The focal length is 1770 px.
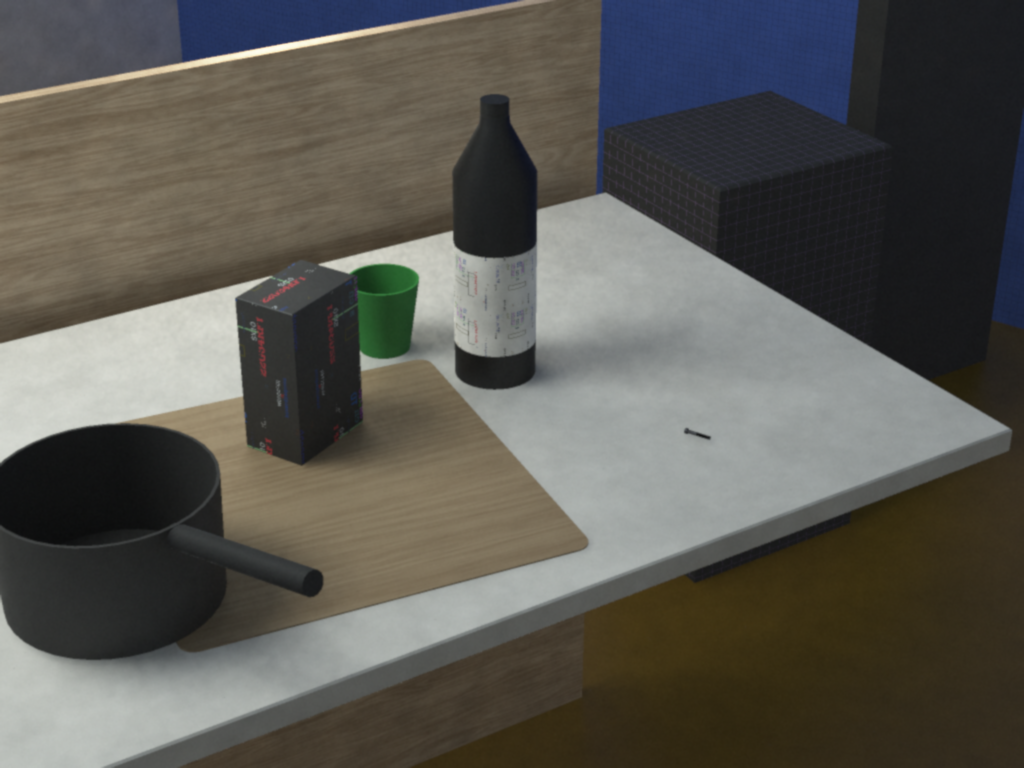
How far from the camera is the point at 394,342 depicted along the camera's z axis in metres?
1.946

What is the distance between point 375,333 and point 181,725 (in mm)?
627

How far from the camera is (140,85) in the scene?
6.523 ft

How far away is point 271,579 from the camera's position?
1.368 meters

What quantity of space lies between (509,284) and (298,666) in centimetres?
52.3

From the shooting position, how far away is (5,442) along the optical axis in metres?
1.797

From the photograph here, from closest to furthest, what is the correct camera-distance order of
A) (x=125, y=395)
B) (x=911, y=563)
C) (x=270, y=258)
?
1. (x=125, y=395)
2. (x=270, y=258)
3. (x=911, y=563)

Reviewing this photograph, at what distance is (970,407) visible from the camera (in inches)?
73.45

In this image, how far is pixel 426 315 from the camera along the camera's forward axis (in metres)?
2.049

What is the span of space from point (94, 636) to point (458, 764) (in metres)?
1.304

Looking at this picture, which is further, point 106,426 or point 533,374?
point 533,374

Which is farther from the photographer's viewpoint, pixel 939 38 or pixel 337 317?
pixel 939 38

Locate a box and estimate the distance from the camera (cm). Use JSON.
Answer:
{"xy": [300, 361], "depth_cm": 170.4}

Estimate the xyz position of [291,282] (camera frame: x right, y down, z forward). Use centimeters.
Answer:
(-21.6, -9.9, 173.4)

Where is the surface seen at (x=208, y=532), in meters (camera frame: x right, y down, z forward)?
(-0.257, 0.126, 1.499)

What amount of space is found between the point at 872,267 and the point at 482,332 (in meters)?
1.319

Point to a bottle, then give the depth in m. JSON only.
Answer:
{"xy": [495, 253], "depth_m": 1.818}

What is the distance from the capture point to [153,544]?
4.746ft

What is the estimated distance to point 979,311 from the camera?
3.747 metres
